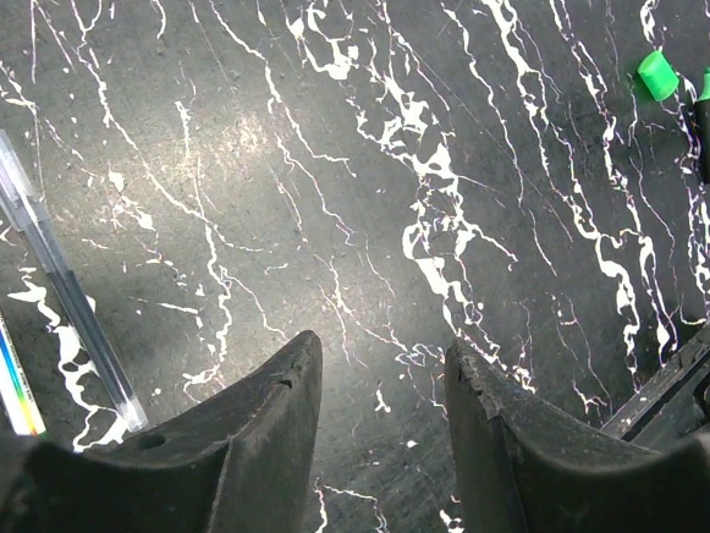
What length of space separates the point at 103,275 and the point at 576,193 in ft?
1.03

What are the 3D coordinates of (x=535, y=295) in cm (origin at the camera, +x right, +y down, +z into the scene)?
(12.7, 2.0, 36.4)

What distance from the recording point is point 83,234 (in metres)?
0.25

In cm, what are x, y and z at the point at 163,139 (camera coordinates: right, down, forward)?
(-9.2, -6.1, 26.1)

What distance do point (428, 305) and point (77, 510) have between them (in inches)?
11.52

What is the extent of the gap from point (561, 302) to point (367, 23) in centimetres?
22.9

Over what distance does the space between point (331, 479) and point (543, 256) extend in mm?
206

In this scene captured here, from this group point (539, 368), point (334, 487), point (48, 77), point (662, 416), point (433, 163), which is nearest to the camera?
point (48, 77)

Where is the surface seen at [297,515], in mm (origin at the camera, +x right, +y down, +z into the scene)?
(-12, 53, 112)

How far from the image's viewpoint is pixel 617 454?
64mm

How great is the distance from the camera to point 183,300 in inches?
10.42

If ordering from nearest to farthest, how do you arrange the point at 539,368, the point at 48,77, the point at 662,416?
the point at 48,77
the point at 539,368
the point at 662,416

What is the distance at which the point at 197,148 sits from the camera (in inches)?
10.53

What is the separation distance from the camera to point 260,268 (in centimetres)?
28.1

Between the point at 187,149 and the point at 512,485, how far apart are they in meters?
0.24

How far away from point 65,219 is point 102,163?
0.099ft

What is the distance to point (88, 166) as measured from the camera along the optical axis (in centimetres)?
24.7

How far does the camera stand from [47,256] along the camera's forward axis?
234 millimetres

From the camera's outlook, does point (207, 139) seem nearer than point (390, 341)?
Yes

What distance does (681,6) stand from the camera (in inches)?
17.12

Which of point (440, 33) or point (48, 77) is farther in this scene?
point (440, 33)

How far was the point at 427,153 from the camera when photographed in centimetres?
32.5

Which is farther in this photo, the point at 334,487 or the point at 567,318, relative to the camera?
the point at 567,318
